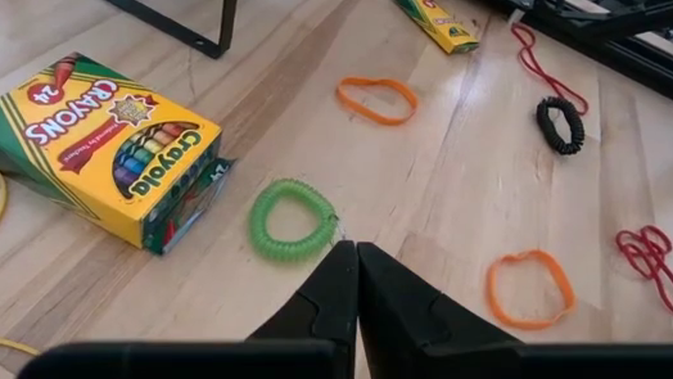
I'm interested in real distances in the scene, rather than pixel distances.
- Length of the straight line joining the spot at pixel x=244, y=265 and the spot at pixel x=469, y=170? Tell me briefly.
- Around 18 centimeters, point to point.
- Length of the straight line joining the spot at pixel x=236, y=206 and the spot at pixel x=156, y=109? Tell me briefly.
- Around 7 centimeters, point to point.
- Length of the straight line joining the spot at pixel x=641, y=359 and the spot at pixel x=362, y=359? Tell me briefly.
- Around 18 centimeters, point to point.
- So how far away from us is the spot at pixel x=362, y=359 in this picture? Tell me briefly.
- Its depth is about 20 centimeters.
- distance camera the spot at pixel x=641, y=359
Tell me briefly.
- I'd estimate 4 centimeters.
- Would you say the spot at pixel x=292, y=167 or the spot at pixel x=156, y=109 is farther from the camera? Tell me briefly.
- The farther one is the spot at pixel x=292, y=167.
